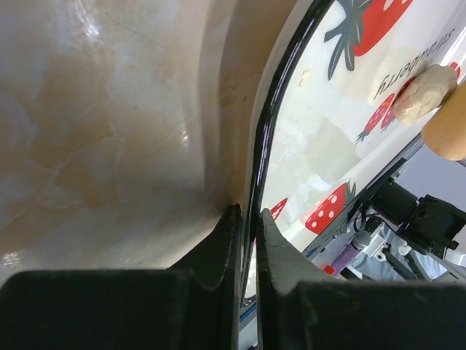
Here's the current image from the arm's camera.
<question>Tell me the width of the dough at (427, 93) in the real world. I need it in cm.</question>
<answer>2.7 cm</answer>
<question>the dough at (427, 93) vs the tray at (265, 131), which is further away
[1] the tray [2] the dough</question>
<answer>[2]</answer>
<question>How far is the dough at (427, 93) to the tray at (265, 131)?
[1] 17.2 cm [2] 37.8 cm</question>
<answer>[1]</answer>
